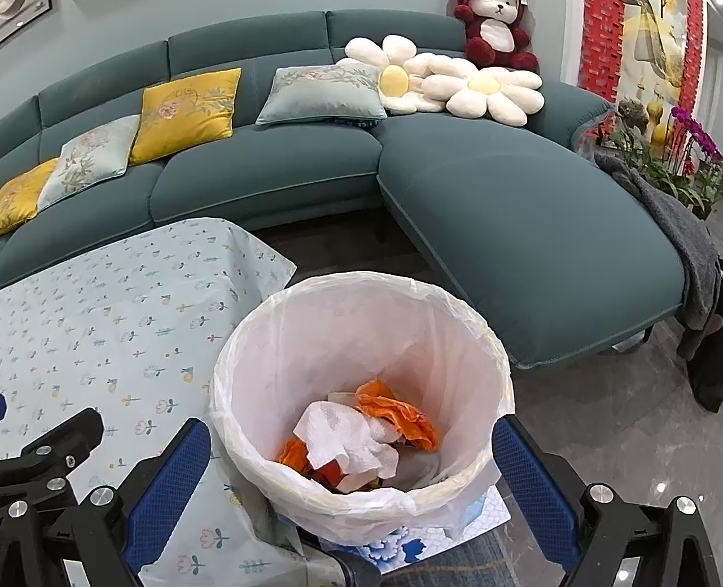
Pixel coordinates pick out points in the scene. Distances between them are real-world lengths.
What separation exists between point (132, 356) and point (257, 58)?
4.627 feet

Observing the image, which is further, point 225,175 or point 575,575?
point 225,175

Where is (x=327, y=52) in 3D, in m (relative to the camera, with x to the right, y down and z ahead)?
(-0.142, -1.078, 1.286)

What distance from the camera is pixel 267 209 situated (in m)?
0.975

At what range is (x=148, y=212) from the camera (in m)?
0.858

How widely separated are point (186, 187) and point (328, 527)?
94.5cm

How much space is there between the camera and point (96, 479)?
0.212 metres

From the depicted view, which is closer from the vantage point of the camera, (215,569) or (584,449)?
(215,569)

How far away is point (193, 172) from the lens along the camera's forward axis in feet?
2.939

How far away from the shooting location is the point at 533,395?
76.4 centimetres

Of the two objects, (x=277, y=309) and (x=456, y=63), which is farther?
(x=456, y=63)

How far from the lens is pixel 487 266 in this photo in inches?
22.13

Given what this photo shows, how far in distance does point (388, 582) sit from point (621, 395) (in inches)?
30.23

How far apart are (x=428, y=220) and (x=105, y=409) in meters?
0.660

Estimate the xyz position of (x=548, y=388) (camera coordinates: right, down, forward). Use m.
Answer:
(0.480, 0.231, 0.781)

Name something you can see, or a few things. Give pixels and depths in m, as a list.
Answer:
- white-lined trash bin (469,341): 0.324 m

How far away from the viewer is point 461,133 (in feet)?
3.203

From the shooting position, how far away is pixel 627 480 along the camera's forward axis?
22.28 inches
